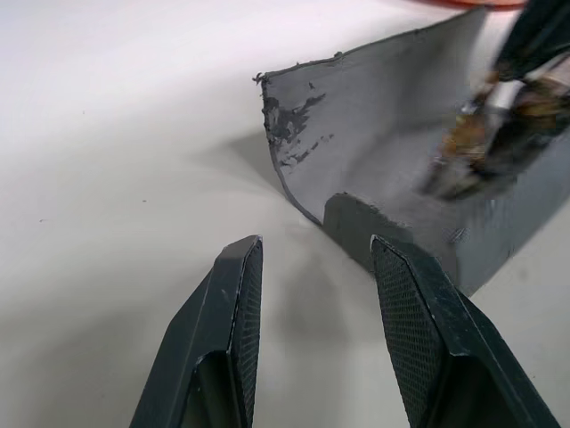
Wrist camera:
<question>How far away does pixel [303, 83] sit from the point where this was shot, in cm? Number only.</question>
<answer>15.1</answer>
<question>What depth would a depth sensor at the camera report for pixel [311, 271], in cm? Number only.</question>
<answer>12.6</answer>
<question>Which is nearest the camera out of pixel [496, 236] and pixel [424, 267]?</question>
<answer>pixel [424, 267]</answer>
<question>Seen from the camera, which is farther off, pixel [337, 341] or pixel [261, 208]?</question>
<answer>pixel [261, 208]</answer>
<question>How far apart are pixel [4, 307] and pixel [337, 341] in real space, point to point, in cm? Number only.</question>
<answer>10.9</answer>
